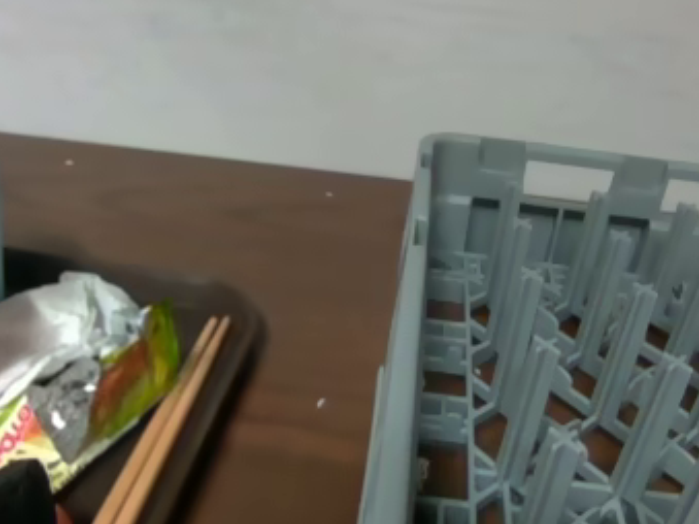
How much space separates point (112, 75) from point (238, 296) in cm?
29.1

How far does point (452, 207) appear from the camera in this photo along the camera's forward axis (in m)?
0.45

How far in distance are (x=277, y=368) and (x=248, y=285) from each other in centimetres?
8.8

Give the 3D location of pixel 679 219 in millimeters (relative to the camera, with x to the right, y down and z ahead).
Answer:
(207, -27, 405)

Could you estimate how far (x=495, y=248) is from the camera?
0.42 meters

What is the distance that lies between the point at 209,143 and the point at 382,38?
0.18 meters

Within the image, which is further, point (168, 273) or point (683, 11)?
point (683, 11)

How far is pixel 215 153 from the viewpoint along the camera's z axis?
2.051ft

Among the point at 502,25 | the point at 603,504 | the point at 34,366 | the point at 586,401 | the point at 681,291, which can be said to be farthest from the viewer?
the point at 502,25

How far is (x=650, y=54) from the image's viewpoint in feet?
1.75

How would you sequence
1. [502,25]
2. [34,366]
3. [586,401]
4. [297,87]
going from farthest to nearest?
1. [297,87]
2. [502,25]
3. [586,401]
4. [34,366]

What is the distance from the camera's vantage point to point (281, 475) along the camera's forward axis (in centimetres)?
30.9

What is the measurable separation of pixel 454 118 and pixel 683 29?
198 mm

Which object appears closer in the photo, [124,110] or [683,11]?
[683,11]

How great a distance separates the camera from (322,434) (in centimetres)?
33.4

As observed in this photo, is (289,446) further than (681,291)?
No

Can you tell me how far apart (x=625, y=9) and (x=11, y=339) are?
49.0 cm

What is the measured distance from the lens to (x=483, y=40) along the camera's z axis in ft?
1.79

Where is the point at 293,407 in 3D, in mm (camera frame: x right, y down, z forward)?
(-28, 75, 349)

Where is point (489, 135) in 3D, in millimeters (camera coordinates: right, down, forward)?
(124, -112, 584)

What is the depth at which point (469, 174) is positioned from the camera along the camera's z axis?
429 millimetres

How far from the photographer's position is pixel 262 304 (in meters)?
0.43

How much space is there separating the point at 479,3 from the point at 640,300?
0.32 metres
